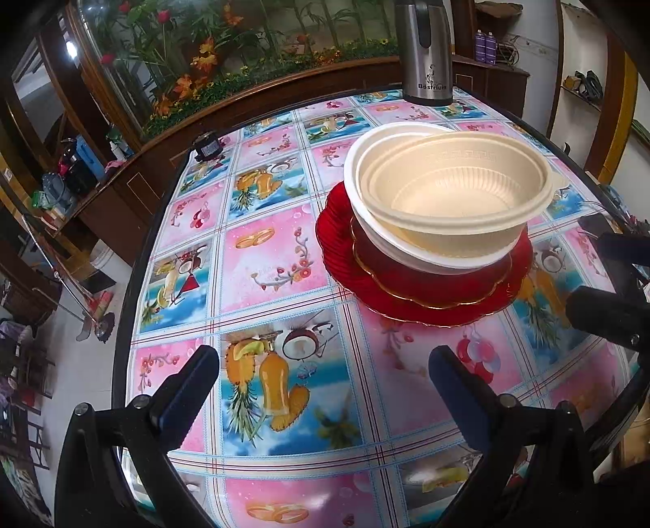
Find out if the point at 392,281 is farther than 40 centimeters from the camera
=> no
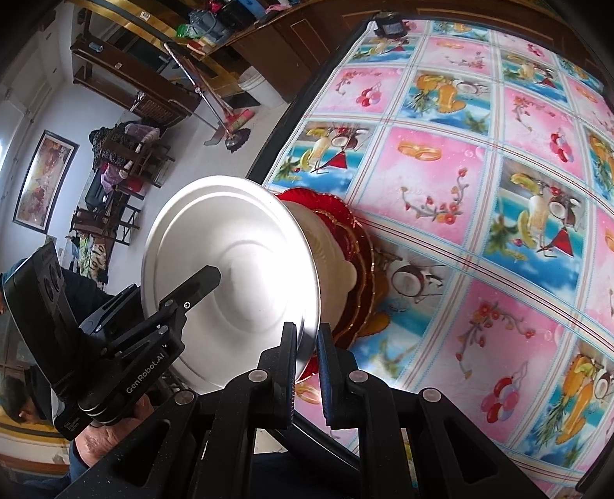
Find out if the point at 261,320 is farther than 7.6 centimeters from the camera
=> yes
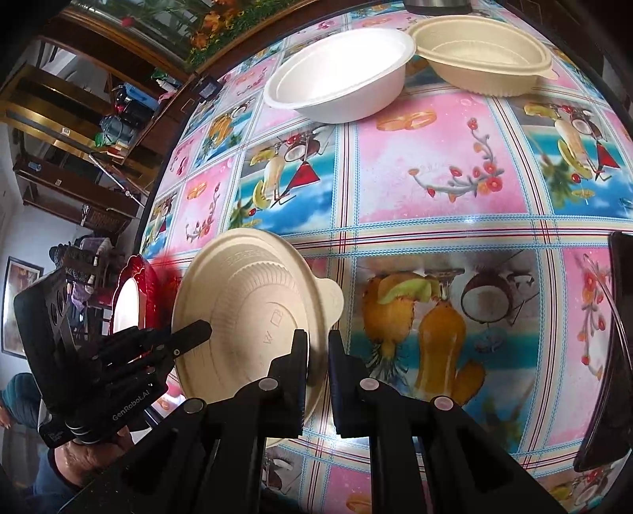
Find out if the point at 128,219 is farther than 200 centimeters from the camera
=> yes
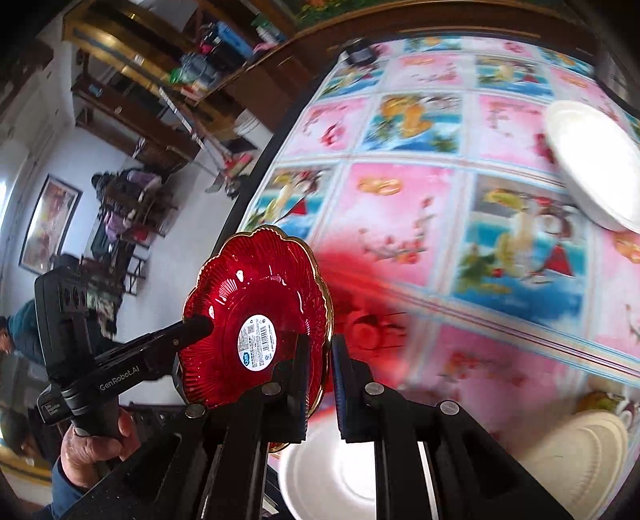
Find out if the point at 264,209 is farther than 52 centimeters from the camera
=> no
